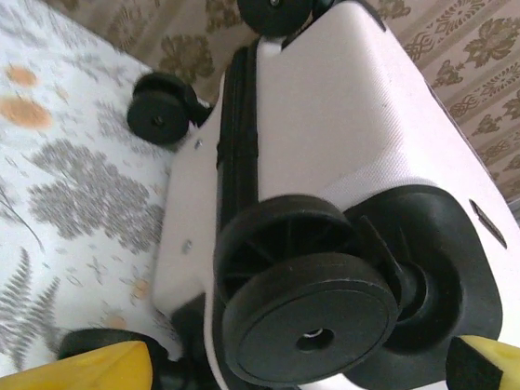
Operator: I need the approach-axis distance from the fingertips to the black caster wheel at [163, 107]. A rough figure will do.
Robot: 11 inches
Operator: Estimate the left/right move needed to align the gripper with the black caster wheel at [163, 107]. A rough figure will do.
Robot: 5 inches to the left
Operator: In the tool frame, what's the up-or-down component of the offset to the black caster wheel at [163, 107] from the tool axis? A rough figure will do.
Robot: 1 inch up
